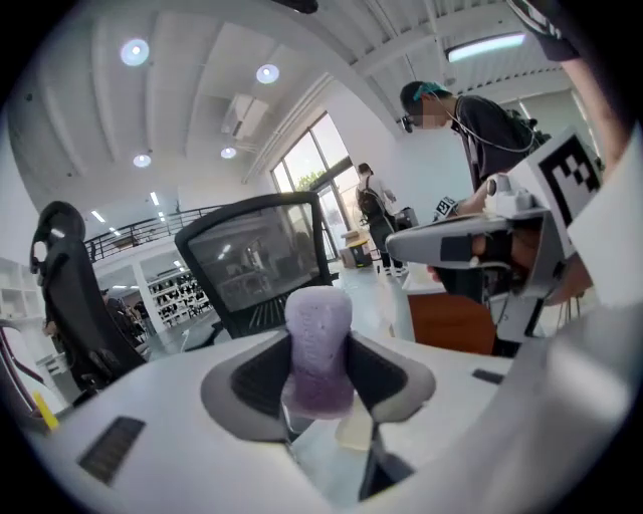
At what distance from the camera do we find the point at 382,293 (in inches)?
69.26

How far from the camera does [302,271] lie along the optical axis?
0.566 metres

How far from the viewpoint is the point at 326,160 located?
389.6 centimetres

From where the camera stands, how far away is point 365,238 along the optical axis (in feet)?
10.855

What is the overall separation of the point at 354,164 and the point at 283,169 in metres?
3.029

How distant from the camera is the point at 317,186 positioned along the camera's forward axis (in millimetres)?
4365

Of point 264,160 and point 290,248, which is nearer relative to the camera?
point 290,248

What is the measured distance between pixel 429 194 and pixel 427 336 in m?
2.943

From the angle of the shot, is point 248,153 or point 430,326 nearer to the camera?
point 430,326

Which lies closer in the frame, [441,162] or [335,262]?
[441,162]

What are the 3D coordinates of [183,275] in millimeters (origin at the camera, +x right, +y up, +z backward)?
(-4754, -587, -4237)

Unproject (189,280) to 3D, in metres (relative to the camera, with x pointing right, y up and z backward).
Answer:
(-4.587, -0.770, -4.361)

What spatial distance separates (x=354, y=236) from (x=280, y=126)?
12.452 feet

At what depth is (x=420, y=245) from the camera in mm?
112

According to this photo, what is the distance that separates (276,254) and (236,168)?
6372 millimetres

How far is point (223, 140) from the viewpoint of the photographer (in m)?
3.962

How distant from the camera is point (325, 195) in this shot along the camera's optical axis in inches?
174.05

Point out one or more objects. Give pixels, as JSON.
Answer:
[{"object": "soap", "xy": [319, 336]}]
